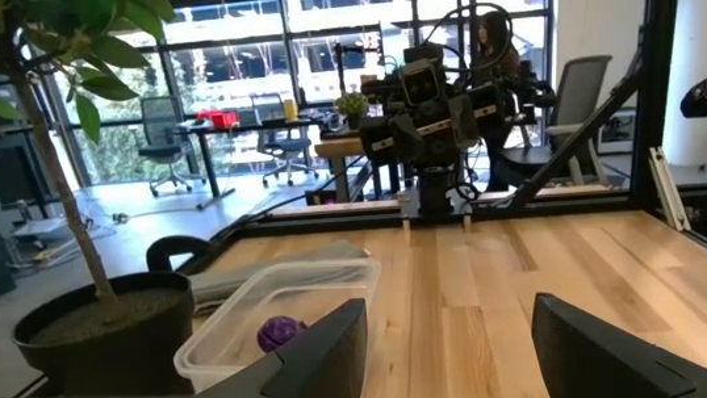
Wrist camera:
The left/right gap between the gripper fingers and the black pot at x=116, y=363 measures 22.2 cm to the left.
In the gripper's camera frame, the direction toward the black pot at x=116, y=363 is down.
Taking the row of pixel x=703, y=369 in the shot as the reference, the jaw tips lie above it.
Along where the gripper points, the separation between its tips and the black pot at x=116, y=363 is 16.0 cm.
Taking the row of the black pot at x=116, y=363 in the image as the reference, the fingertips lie above it.
